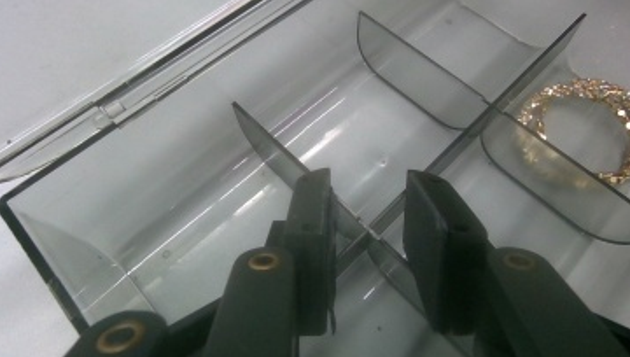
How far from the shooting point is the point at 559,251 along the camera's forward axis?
0.12 m

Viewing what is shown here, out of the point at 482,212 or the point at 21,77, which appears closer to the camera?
the point at 482,212

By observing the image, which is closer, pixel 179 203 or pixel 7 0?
pixel 179 203

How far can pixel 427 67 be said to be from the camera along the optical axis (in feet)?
0.42

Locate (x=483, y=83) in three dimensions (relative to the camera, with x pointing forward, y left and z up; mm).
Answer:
(153, -70, 39)

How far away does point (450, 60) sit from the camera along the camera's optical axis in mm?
158

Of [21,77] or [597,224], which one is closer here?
[597,224]

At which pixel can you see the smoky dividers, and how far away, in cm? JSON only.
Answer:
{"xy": [427, 81], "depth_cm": 13.3}

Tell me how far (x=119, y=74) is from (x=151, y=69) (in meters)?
0.01

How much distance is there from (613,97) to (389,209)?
4.26 inches

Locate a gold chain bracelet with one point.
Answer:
(602, 130)

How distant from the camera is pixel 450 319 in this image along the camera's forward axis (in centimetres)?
7.1

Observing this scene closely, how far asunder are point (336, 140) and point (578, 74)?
0.11 meters

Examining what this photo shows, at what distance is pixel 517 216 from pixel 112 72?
6.54 inches

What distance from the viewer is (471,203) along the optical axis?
0.13 meters

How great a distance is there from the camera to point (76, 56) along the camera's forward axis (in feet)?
0.54

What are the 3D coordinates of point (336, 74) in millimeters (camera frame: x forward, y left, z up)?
(154, -9, 42)

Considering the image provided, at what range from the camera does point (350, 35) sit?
0.16 metres

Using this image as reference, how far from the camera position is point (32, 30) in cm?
17.0
